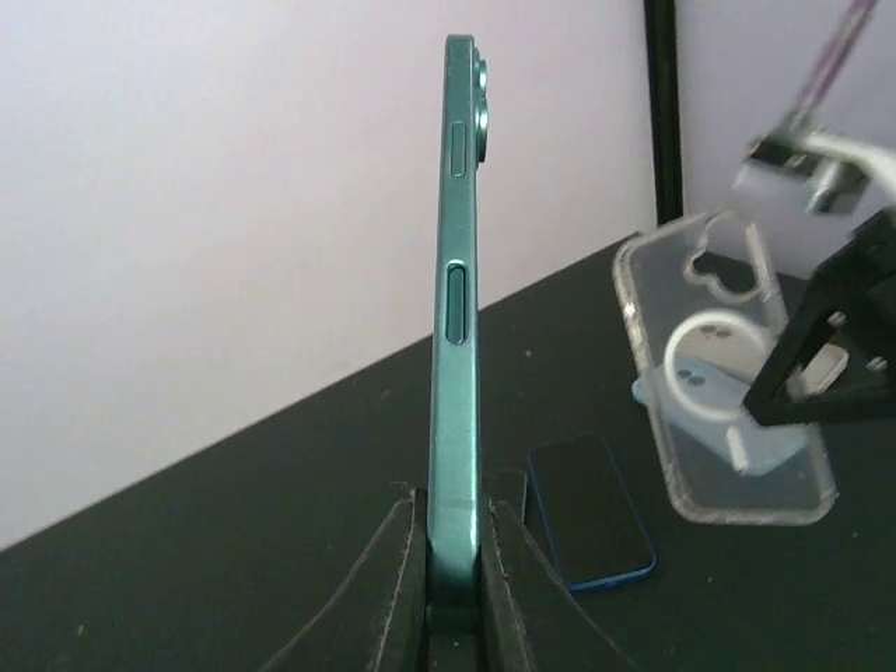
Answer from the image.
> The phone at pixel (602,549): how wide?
Approximately 2.9 inches
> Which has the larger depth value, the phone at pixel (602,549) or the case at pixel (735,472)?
The phone
